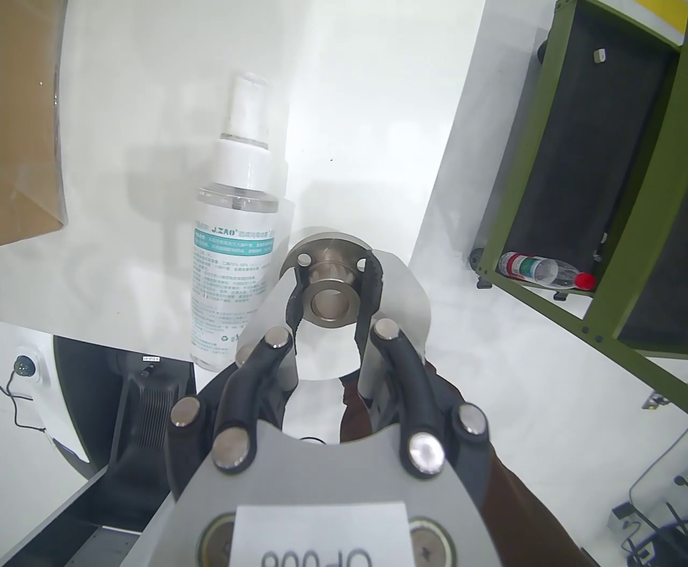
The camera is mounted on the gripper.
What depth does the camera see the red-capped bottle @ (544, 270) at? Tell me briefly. Roughly 0.571 m.
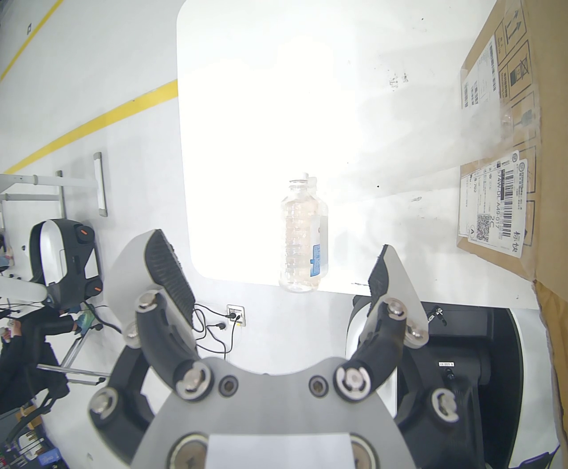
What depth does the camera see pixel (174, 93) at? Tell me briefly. Roughly 1.156 m.
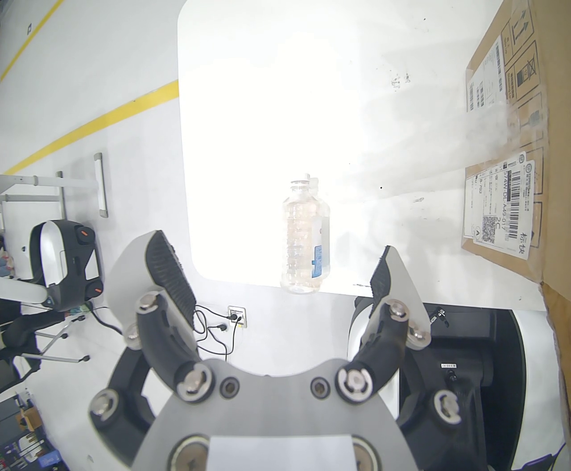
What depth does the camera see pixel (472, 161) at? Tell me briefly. Roughly 0.249 m.
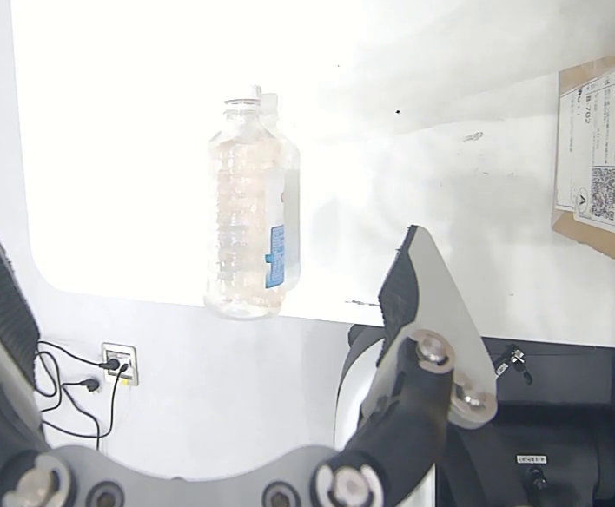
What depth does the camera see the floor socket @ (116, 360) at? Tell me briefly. Roughly 1.102 m.
